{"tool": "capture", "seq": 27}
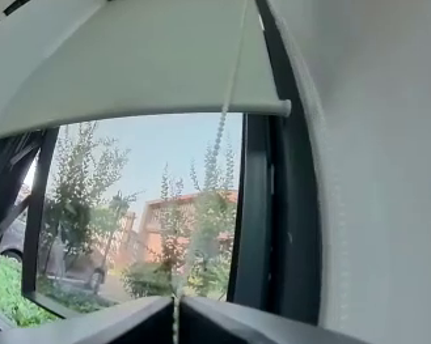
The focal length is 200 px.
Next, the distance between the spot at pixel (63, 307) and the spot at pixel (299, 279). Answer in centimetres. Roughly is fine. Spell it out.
sixty-three centimetres
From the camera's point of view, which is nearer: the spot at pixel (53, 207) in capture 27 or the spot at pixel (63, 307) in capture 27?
the spot at pixel (63, 307) in capture 27
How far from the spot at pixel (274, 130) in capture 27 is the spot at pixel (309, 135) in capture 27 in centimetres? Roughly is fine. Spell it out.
six centimetres
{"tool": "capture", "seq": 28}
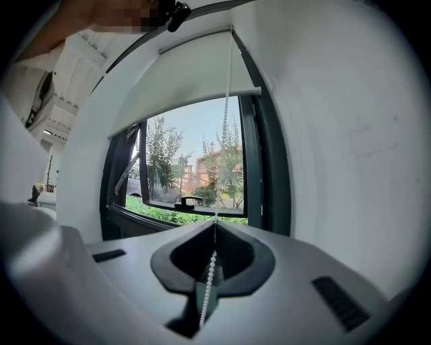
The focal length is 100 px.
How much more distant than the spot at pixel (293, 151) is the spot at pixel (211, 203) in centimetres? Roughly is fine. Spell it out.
thirty-four centimetres
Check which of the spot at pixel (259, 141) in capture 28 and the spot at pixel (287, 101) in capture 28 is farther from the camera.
the spot at pixel (259, 141) in capture 28
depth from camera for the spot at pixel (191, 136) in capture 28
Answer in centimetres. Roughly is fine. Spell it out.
fifty-two centimetres
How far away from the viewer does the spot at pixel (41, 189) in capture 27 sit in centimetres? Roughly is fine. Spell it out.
fifty centimetres
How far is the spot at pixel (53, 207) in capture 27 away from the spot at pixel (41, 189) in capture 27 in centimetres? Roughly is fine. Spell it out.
eight centimetres
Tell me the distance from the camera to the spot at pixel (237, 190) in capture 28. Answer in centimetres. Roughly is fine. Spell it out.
forty-five centimetres
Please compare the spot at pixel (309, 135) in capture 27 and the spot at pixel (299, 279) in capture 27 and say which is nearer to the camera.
the spot at pixel (299, 279) in capture 27
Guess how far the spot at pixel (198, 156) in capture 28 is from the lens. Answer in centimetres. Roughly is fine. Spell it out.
fifty-one centimetres
